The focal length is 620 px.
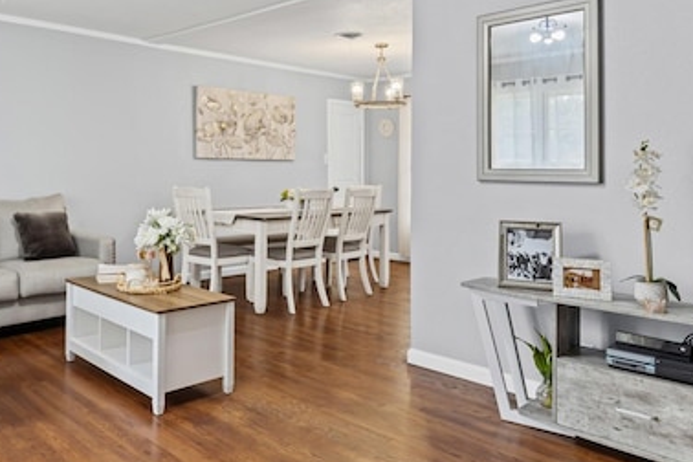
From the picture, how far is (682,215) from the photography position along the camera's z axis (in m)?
2.88

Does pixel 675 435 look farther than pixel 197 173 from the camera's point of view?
No

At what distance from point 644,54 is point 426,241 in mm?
1464

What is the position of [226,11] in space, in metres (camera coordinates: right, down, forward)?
(-0.93, -1.70, 4.61)

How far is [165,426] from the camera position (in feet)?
9.14

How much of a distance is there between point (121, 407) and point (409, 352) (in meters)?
1.72

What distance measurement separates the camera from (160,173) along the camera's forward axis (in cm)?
585

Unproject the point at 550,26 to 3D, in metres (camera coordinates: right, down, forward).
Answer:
(0.99, -1.02, 3.18)

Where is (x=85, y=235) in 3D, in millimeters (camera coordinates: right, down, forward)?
(-2057, 43, 4672)

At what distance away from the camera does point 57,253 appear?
4390 millimetres

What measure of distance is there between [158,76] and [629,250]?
172 inches

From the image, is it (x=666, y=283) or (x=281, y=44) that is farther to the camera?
(x=281, y=44)

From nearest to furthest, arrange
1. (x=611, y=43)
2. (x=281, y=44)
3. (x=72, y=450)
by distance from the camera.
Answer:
(x=72, y=450), (x=611, y=43), (x=281, y=44)

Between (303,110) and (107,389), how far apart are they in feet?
15.8

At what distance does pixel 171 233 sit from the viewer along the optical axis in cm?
326

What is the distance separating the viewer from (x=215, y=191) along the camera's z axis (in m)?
6.43

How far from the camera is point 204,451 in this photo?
2571 mm

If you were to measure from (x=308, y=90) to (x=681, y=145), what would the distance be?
5085 mm

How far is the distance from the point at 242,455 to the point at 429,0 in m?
2.64

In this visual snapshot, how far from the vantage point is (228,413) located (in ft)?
9.76

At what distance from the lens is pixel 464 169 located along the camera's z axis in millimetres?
3558

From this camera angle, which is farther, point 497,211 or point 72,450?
point 497,211

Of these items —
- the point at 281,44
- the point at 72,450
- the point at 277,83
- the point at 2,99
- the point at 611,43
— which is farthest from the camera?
the point at 277,83
